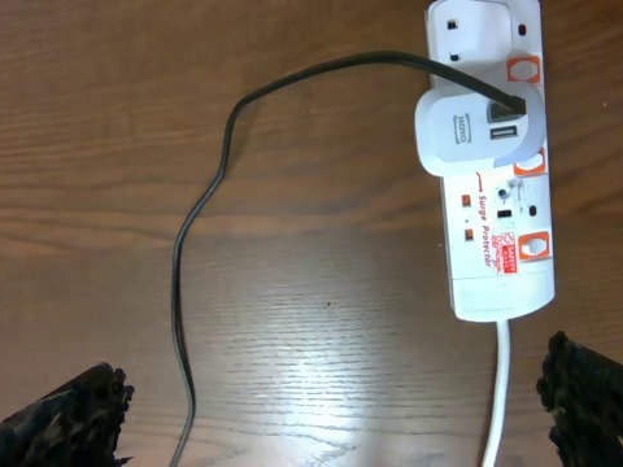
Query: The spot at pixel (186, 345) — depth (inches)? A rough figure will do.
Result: Roughly 14 in.
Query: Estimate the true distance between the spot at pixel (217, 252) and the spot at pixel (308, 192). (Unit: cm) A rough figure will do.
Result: About 9 cm apart.
